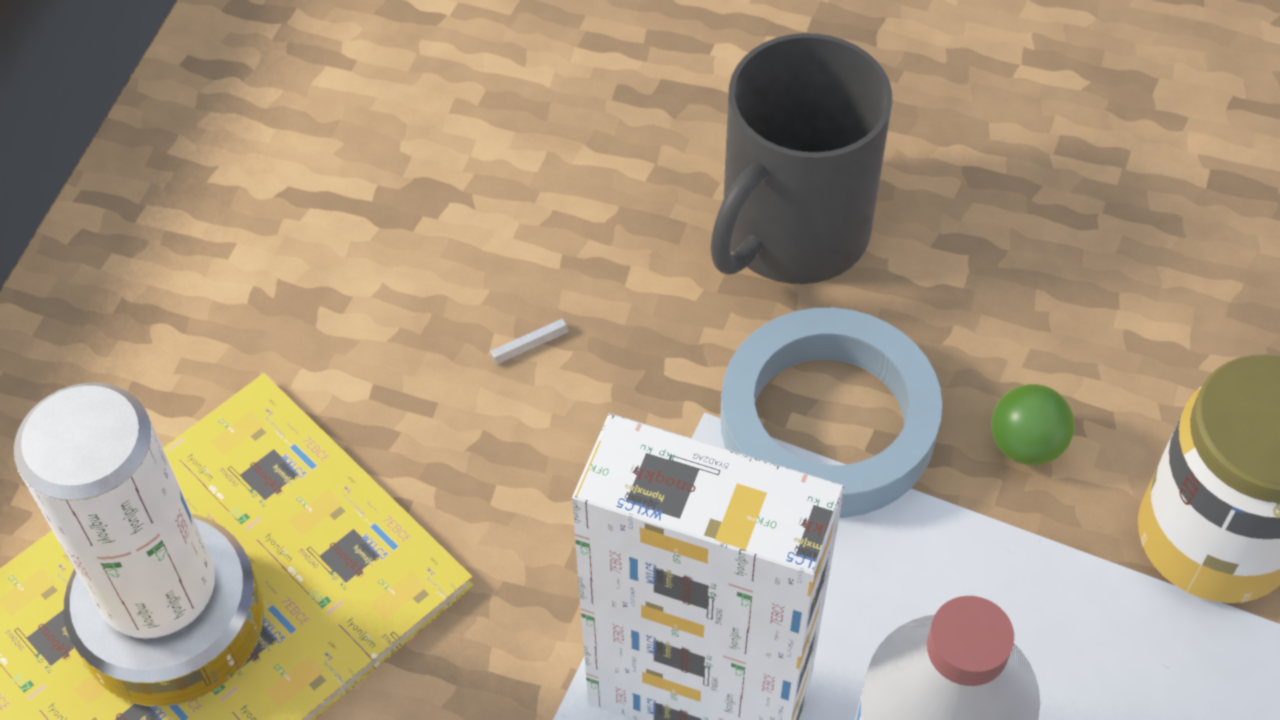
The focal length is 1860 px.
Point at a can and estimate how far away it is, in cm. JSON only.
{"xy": [116, 508], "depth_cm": 72.4}
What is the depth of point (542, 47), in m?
1.072
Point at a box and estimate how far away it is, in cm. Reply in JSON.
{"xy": [699, 577], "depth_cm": 70.3}
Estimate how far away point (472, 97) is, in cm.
105.1
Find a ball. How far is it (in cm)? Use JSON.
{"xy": [1033, 424], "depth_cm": 88.8}
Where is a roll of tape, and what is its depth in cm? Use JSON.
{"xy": [851, 347], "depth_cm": 93.6}
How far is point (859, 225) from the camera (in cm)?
95.6
